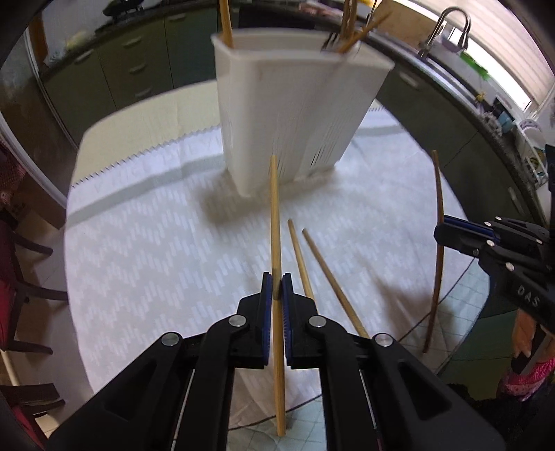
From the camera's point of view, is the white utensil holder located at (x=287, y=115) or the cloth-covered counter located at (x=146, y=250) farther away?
The cloth-covered counter
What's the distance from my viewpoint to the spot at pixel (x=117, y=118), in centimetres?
27.1cm
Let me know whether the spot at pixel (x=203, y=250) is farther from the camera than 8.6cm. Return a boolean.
True
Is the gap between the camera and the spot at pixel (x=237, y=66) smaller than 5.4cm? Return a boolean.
False
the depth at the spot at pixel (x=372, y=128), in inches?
12.7in
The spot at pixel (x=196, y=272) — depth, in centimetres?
19.2cm
